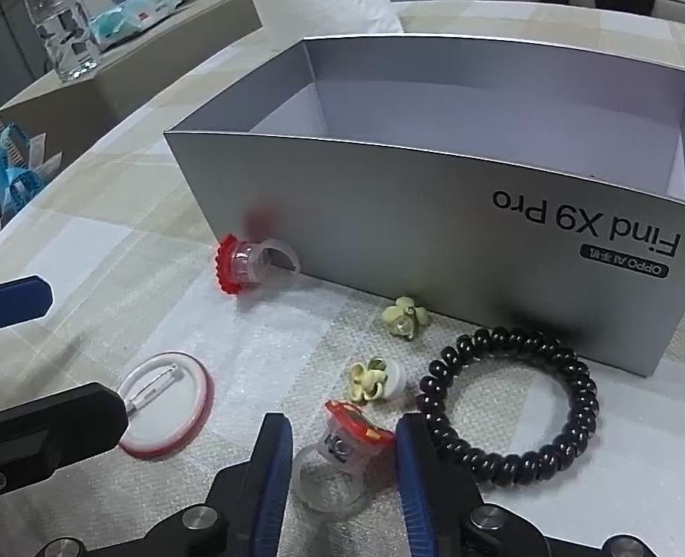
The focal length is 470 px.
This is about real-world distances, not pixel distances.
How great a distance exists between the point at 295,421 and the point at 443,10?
0.457 meters

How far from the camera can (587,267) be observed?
0.350ft

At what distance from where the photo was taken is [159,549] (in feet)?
0.212

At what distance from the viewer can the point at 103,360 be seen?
17.5 centimetres

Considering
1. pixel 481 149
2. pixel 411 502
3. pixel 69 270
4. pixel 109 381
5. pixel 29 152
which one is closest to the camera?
pixel 411 502

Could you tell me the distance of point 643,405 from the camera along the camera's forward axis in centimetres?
11.4

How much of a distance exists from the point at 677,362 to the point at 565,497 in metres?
0.061

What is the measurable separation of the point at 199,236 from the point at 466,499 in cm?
18.0

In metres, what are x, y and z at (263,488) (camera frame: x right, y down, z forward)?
(-0.016, 0.042, 0.085)

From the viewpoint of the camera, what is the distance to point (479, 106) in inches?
7.53

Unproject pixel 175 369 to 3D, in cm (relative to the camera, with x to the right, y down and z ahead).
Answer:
(-6.2, 3.3, 16.2)

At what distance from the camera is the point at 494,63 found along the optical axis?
173mm

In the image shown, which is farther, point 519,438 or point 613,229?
point 519,438

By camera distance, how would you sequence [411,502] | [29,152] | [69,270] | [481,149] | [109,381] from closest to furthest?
[411,502]
[109,381]
[481,149]
[69,270]
[29,152]

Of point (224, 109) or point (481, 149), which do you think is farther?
point (481, 149)

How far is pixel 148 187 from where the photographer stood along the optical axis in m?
0.275

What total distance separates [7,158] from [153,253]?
307 mm

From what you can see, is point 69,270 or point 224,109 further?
point 69,270

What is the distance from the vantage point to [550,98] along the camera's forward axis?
6.69 inches

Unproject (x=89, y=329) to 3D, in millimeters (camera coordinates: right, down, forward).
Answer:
(-117, 22, 191)

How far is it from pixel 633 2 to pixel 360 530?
1.189 m

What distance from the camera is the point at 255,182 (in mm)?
157

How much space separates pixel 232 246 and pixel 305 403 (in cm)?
6.8
